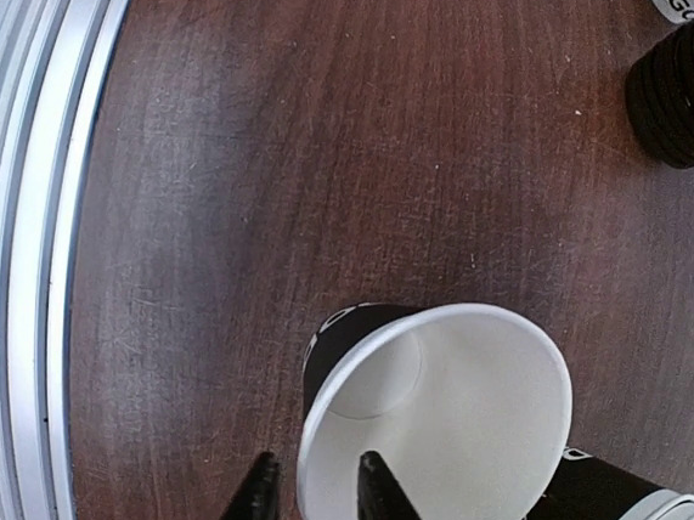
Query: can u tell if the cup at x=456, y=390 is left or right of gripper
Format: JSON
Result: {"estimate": "right"}
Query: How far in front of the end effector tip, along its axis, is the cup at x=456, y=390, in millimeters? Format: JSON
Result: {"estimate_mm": 60}
